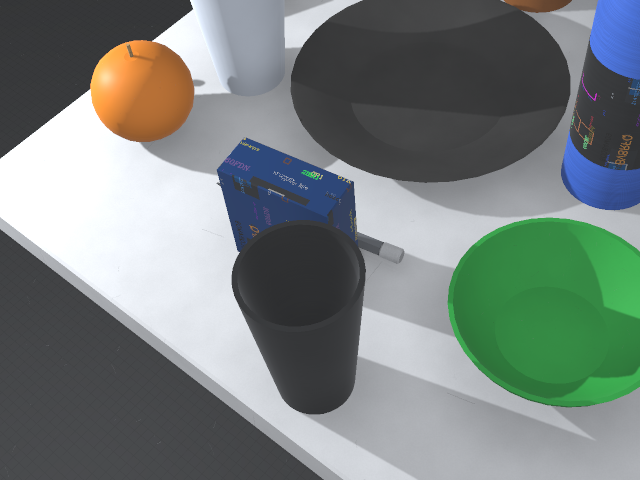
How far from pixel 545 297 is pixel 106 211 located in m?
0.30

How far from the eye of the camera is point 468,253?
1.714ft

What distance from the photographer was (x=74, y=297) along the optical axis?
131.8 cm

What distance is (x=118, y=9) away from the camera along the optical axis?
5.611 feet

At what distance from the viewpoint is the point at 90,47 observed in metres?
1.65

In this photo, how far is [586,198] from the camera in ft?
1.89

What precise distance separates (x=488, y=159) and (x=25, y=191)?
32.3 centimetres

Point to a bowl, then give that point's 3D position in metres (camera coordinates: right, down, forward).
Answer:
(551, 311), at (0.139, 0.043, 0.531)

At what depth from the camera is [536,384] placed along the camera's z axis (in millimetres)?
501

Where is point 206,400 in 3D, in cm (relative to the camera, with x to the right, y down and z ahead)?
(-15.4, 21.8, 120.1)

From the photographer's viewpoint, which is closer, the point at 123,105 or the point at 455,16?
the point at 123,105

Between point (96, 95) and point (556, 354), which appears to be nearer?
point (556, 354)

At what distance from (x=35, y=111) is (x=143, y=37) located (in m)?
0.25

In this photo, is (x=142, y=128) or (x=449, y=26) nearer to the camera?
(x=142, y=128)

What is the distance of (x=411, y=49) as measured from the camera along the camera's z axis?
2.218 feet

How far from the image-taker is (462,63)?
0.66 meters

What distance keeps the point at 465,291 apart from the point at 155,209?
22.2cm

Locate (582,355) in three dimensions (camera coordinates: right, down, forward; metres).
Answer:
(0.152, 0.067, 0.512)
